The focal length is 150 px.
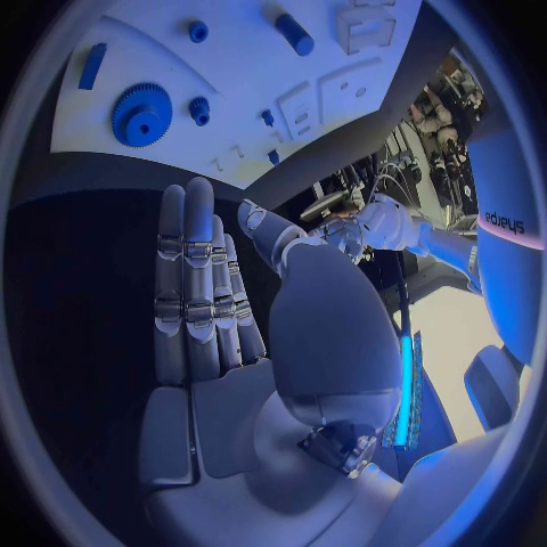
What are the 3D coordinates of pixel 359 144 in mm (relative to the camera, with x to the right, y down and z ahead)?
(304, -348, 394)

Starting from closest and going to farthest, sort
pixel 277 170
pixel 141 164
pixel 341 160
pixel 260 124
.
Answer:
pixel 141 164
pixel 260 124
pixel 277 170
pixel 341 160

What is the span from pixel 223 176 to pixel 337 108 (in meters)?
0.245

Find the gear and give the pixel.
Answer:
[140,114]

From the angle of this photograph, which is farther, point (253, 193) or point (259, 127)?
point (253, 193)

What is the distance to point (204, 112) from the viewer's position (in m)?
0.112

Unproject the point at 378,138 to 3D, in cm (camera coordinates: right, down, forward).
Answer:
(39.0, -38.4, 38.2)

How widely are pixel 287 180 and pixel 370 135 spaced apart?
0.311 m

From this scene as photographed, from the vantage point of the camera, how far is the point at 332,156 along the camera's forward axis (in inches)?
16.93

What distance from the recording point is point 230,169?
0.272 m

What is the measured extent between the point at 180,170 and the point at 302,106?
206 millimetres

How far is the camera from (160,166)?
168 mm

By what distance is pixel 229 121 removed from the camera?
0.164m

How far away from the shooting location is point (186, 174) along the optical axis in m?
0.220

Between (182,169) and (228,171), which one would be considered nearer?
(182,169)

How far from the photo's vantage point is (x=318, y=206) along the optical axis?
5.069 ft

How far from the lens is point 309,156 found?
0.378m

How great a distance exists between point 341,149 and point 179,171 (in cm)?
46.4
